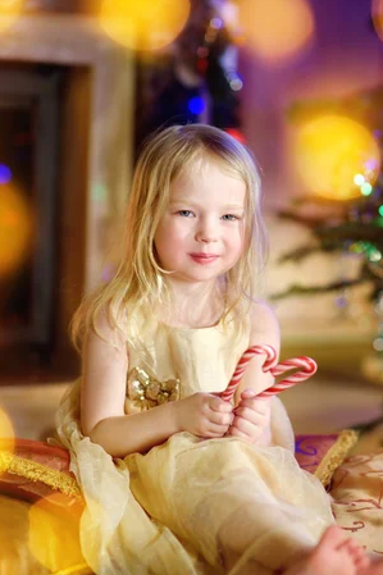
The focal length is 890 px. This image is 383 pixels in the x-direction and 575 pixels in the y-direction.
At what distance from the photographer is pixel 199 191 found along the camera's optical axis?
4.87 feet

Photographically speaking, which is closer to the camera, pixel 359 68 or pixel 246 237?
pixel 246 237

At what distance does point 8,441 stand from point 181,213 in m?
0.49

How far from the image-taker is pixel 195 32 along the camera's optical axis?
2.95 metres

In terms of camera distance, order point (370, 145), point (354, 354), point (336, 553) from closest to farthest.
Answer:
point (336, 553), point (370, 145), point (354, 354)

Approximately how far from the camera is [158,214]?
151 cm

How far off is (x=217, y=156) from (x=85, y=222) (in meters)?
1.48

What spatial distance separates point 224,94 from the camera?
9.47ft

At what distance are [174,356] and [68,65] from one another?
65.0 inches

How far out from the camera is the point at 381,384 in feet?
11.0

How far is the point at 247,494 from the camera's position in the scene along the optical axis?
126cm

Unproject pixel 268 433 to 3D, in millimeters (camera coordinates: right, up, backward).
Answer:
(138, -262, -1579)

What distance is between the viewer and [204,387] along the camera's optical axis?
5.05ft

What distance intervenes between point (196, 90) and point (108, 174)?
0.40 meters

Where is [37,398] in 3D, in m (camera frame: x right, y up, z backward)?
(-0.47, -0.34, -2.71)

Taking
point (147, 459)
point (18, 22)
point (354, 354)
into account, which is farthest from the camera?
point (354, 354)

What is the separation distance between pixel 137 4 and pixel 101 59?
0.22 m

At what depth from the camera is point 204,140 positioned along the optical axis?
1.51m

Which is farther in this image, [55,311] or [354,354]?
[354,354]

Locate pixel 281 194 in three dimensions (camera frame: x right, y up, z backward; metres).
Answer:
(0.37, 0.38, -3.66)

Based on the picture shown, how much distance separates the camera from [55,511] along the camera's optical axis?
4.57 feet

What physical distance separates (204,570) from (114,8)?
2.10 metres
